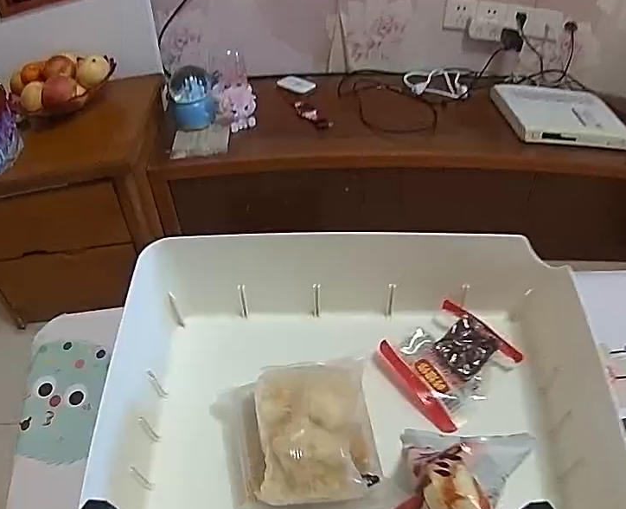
At what distance from the camera does the point at column 534, row 196 appear? Reply in plain English.
1219 millimetres or so.
What distance is there between the white tray @ column 160, row 287 and the white-and-red wrapped cake @ column 451, row 492? Reply in plain English.
Best guess: 257 millimetres.
How far does the fruit bowl @ column 56, row 81 lie from the point of view of this shot? Reply in plain English.
It's 1026 millimetres away.
how far the red-edged dark snack pack @ column 443, row 359 from the fruit bowl @ column 56, row 81
Reply in plain English.
That's roughly 1025 millimetres.
Tell which is farther away: the white-and-red wrapped cake @ column 451, row 492 or the wooden TV cabinet @ column 400, row 167. Reply in plain English.
I'd go with the wooden TV cabinet.
Between the red-edged dark snack pack @ column 443, row 359 and the point at column 246, row 35, what's closest to the camera? Reply in plain English.
The red-edged dark snack pack @ column 443, row 359.
